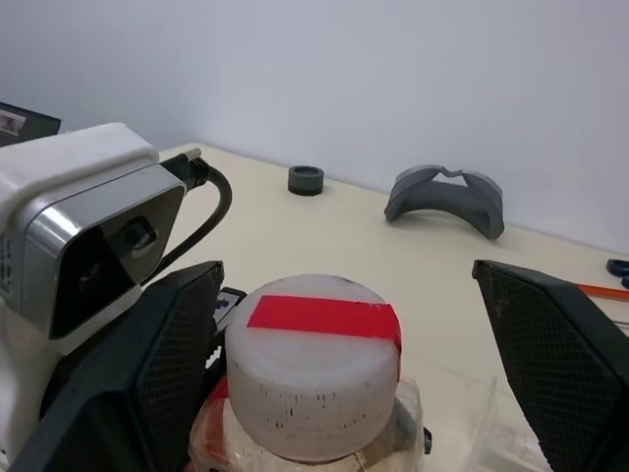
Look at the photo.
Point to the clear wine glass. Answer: There isn't a clear wine glass in this view.
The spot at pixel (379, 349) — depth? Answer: 9.0 centimeters.
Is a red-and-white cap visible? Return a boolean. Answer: True
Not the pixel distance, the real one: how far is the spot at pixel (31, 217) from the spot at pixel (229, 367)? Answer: Just about 5.5 centimeters.
